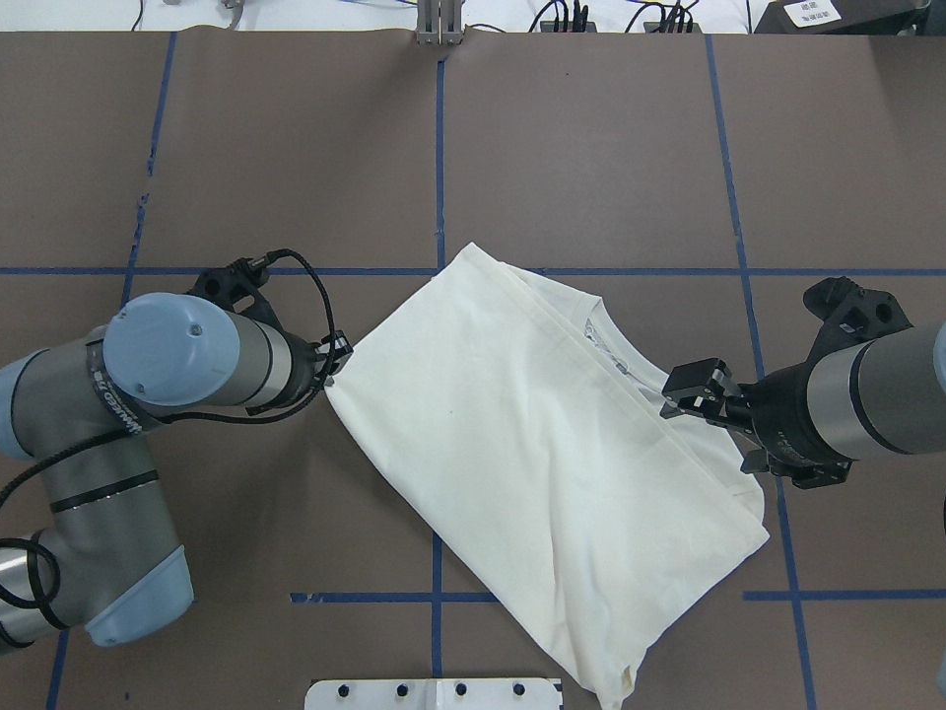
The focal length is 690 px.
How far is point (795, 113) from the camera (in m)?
0.992
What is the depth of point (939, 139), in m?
0.982
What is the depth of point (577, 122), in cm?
98.5
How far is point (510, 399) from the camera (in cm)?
83.0
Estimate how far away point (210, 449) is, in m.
0.818
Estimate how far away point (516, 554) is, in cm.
75.9
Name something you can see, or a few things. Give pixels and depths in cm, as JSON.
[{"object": "black labelled box", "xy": [784, 17], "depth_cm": 111.8}, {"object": "aluminium frame post", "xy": [438, 22], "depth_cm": 99.5}]
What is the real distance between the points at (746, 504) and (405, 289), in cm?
48.3
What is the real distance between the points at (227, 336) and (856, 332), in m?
0.449
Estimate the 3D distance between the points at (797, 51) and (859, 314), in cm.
71.1
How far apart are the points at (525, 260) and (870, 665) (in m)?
0.598
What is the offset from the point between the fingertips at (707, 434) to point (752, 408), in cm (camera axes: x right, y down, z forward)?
-0.9, -3.3, -11.8
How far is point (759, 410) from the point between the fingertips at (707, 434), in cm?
13.3
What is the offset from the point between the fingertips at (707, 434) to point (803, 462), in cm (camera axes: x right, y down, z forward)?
2.0, 0.5, -13.7
